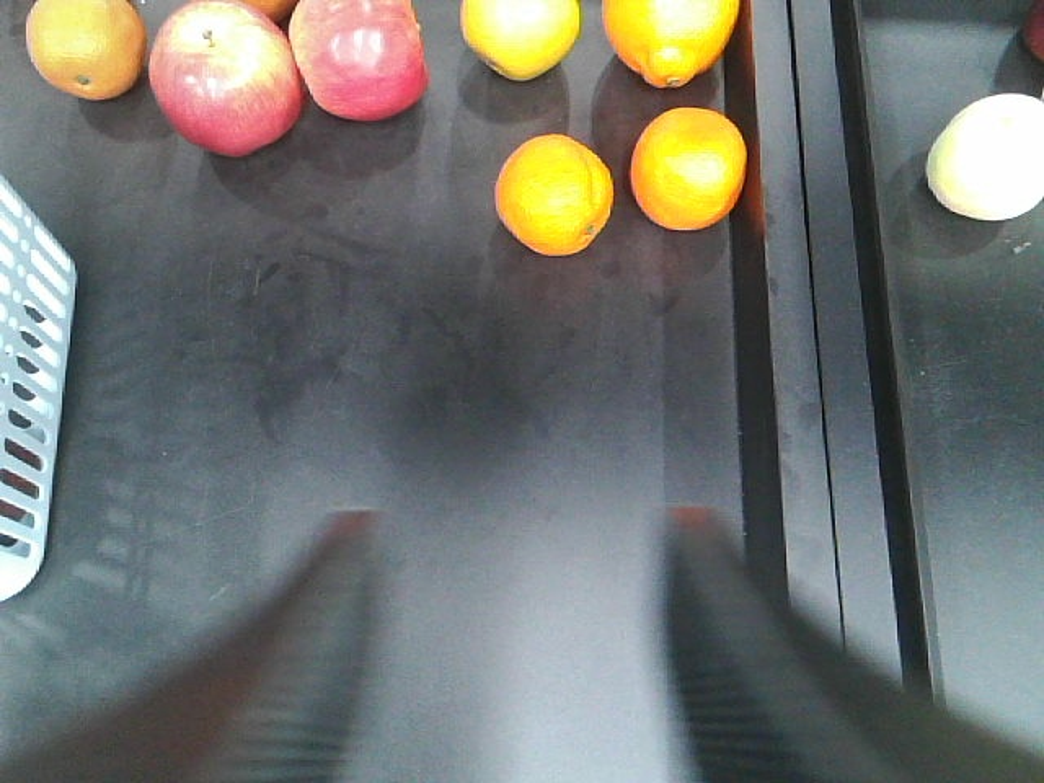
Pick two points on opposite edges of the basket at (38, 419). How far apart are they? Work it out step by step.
True size ≈ 20.0 cm
Edge pixels: (38, 221), (38, 570)
Size in the image = 570 - 221 = 349 px
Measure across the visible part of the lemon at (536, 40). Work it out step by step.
True size ≈ 7.7 cm
Edge pixels: (465, 40), (576, 40)
Size in the image = 576 - 465 = 111 px
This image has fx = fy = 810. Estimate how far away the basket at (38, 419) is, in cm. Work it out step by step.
Distance = focal length · true size / size in the image = 810 · 20.0 / 349 = 46.4 cm
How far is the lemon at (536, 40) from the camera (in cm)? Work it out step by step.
Distance = focal length · true size / size in the image = 810 · 7.7 / 111 = 56.2 cm
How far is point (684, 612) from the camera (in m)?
0.121
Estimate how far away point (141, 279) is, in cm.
54.2
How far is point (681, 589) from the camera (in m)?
0.121
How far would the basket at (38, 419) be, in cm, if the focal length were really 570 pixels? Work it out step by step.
Distance = focal length · true size / size in the image = 570 · 20.0 / 349 = 32.7 cm
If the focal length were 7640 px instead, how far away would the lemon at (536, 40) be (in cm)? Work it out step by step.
Distance = focal length · true size / size in the image = 7640 · 7.7 / 111 = 530.0 cm
